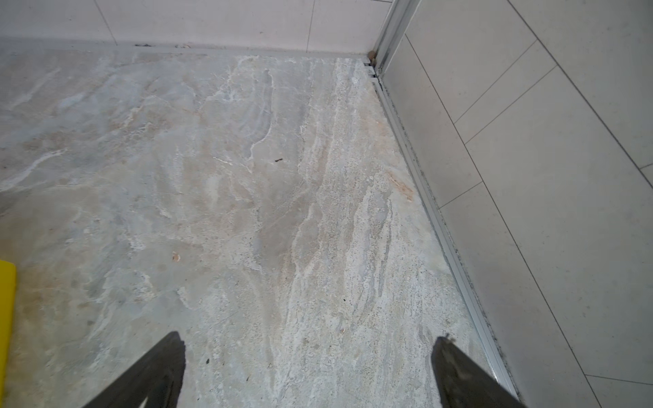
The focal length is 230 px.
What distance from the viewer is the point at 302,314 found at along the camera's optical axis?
0.255 meters

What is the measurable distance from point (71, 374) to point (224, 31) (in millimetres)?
453

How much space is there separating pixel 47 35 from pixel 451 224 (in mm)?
636

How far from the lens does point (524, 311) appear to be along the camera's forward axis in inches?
11.63

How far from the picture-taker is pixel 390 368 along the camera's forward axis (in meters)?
0.255

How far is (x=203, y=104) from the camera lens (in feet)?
1.074

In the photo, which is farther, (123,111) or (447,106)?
(447,106)

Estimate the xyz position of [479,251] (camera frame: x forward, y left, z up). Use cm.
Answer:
(34.1, -24.4, -4.9)

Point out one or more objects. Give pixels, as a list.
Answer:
- bin [6,300]

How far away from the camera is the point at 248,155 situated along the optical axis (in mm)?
313

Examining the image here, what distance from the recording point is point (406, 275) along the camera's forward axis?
29.8 centimetres

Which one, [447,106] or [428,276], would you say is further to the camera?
[447,106]

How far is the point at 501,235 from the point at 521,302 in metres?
0.083

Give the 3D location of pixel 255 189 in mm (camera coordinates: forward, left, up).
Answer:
(297, 79, 32)

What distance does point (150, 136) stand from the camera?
293 millimetres

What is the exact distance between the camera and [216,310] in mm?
239

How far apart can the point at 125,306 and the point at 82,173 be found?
0.155 meters

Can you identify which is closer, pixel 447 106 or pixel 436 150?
pixel 447 106
